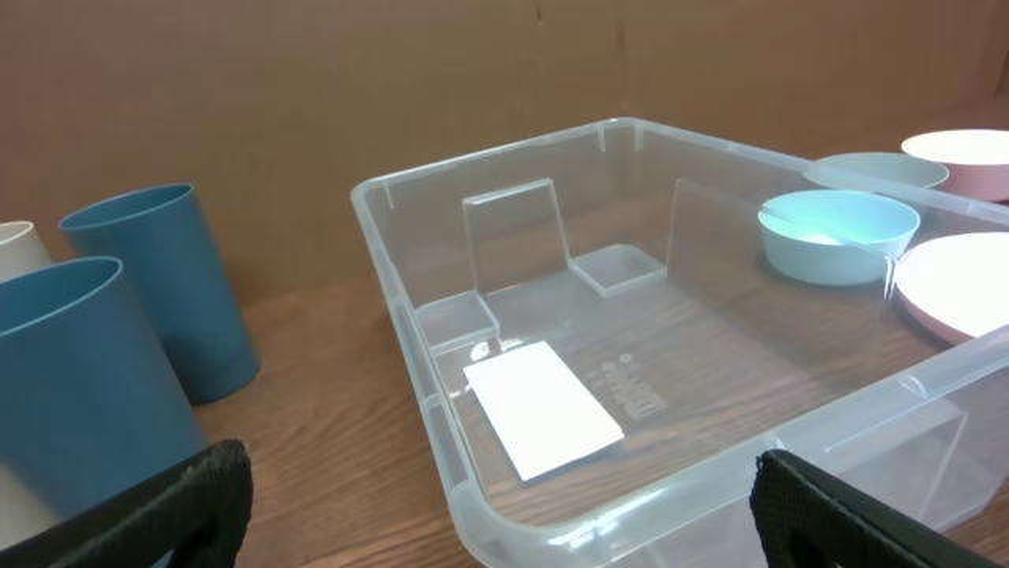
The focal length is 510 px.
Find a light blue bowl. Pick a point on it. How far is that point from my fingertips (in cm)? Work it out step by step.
Where the fingertips would meet: at (501, 466), depth ~ 9.5 cm
Light blue bowl: at (839, 231), depth ~ 32.1 cm
Forward = object depth - fingertip depth = 32.1 - 9.5 = 22.6 cm
Right of the fingertips ~ 21.2 cm
Down from the fingertips ~ -6.8 cm
Total distance = sqrt(forward**2 + right**2 + down**2) = sqrt(22.6**2 + 21.2**2 + (-6.8)**2) = 31.7 cm
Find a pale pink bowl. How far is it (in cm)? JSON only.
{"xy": [968, 150], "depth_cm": 55.8}
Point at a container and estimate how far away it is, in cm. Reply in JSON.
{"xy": [569, 239], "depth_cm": 51.2}
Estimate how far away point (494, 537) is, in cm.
12.7
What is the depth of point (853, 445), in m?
0.146
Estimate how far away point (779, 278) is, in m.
0.370
